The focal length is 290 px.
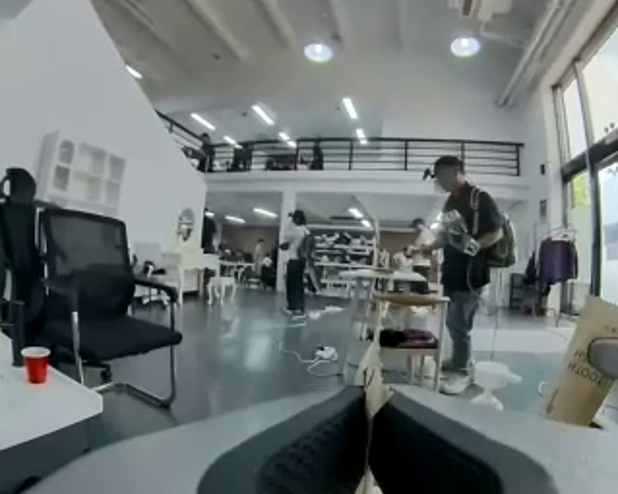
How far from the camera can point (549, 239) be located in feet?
11.640

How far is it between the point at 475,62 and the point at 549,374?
20.688ft

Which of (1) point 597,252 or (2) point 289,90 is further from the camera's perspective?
(2) point 289,90

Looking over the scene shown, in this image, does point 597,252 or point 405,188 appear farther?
point 405,188

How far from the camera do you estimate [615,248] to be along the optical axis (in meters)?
2.546

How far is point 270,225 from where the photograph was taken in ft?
22.291

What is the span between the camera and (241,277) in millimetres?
6618

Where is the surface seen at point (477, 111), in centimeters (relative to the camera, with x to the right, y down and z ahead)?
(346.5, -290.4, 514.6)

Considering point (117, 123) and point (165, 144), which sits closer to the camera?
point (117, 123)

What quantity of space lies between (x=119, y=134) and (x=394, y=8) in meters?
5.349

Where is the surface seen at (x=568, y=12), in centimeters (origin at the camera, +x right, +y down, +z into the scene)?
(356.2, -345.3, 244.6)

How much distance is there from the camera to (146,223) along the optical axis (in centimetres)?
396.3

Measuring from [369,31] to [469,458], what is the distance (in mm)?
7255

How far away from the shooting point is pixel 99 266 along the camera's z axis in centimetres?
143.8

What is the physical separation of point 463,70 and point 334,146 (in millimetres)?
3396

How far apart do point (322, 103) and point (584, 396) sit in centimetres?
722.1

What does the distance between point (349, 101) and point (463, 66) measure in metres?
2.716

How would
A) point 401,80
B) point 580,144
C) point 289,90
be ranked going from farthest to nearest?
point 289,90 → point 401,80 → point 580,144

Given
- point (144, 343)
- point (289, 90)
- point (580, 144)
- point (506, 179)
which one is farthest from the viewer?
point (289, 90)

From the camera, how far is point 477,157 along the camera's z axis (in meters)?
5.178

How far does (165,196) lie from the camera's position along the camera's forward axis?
14.125 ft

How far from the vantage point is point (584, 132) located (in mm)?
3060

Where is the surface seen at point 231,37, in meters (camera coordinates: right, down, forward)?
(-1.974, -4.791, 5.979)
